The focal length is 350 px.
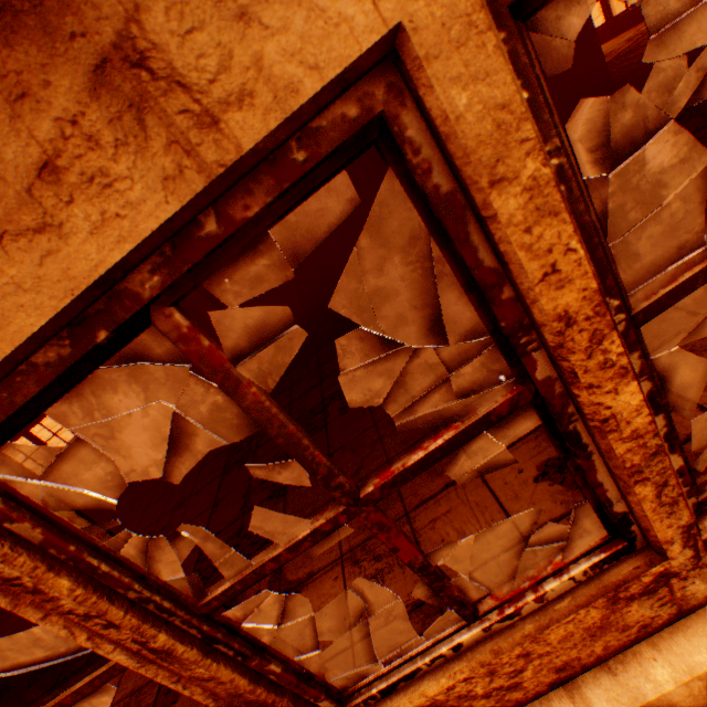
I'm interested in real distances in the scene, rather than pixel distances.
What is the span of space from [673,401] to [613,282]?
160 centimetres

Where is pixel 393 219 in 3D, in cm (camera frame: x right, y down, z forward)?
(90, -298, 786)

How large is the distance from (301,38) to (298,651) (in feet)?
5.77

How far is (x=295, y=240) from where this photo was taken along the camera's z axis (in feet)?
25.4

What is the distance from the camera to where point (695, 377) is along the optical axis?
6.30 ft

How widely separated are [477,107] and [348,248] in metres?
7.64

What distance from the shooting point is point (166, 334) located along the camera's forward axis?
726 mm

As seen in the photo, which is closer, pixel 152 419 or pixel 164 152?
pixel 164 152

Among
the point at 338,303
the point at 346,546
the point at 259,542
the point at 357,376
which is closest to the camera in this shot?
the point at 346,546

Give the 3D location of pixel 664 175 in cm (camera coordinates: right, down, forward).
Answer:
(319, -183, 362)

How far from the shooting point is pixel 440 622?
129 cm

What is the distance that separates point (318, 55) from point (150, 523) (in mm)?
5870

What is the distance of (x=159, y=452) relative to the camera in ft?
24.2

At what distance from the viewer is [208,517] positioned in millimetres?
4027

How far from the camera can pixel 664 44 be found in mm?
7398

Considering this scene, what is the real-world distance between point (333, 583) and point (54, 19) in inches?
107

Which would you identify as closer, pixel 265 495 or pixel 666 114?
pixel 265 495

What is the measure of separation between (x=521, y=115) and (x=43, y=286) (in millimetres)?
850

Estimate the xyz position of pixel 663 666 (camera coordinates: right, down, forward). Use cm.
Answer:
(105, 106, 120)

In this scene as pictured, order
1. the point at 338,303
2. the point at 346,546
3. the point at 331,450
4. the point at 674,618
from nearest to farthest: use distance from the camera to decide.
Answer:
the point at 674,618
the point at 346,546
the point at 331,450
the point at 338,303

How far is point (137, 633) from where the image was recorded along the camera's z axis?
916 mm

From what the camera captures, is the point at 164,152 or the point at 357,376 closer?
the point at 164,152

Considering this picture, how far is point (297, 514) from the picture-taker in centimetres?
310
